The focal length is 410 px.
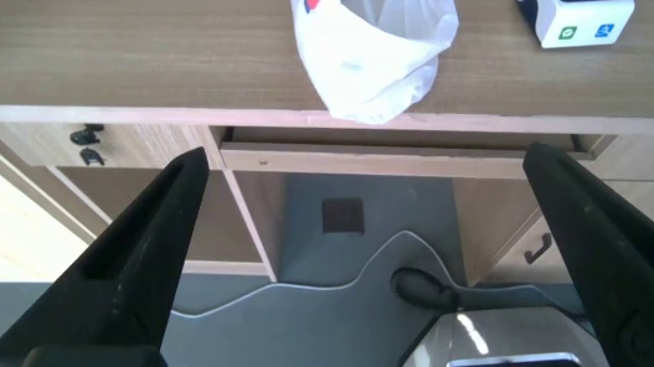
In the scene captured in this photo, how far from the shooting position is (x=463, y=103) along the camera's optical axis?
0.44 m

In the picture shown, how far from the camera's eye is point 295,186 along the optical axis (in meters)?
1.17

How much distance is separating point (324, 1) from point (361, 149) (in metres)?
0.22

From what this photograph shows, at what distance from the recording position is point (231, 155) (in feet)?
1.76

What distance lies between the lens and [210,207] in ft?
3.32

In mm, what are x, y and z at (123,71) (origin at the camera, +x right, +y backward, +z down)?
(-235, -468, -129)

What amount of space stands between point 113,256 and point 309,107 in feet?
1.19

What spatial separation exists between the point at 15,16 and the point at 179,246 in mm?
601

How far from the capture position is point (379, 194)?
3.795ft

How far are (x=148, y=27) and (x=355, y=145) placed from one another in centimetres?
30.1

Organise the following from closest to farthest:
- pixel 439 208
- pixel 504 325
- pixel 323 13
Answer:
1. pixel 323 13
2. pixel 504 325
3. pixel 439 208

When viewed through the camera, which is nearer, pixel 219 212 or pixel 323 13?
pixel 323 13

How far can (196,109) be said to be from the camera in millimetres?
438

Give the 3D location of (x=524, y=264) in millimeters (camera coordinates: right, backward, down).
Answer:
(408, -849, 169)

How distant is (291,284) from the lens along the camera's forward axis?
1030 millimetres

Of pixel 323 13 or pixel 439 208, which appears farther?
pixel 439 208

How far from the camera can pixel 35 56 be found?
484mm

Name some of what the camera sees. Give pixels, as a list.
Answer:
- white shopping bag (371, 20)
